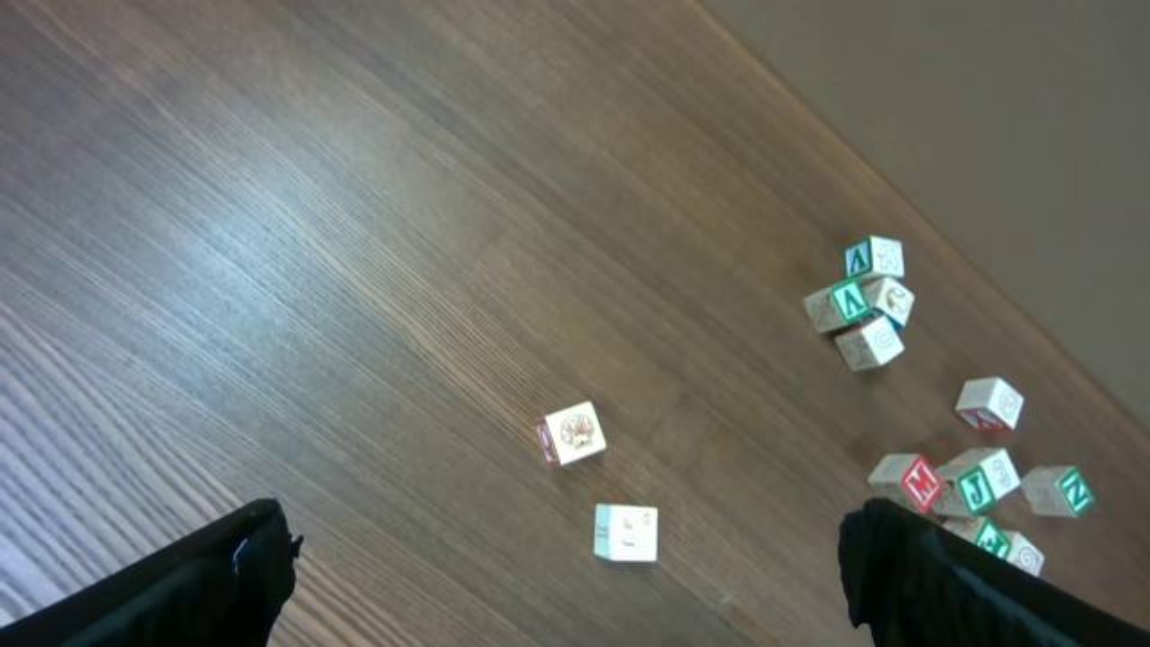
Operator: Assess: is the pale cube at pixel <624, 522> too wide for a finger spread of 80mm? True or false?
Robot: false
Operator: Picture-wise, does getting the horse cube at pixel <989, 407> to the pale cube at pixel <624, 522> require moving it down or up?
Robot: down
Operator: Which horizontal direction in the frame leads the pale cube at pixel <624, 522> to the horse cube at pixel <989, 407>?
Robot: right
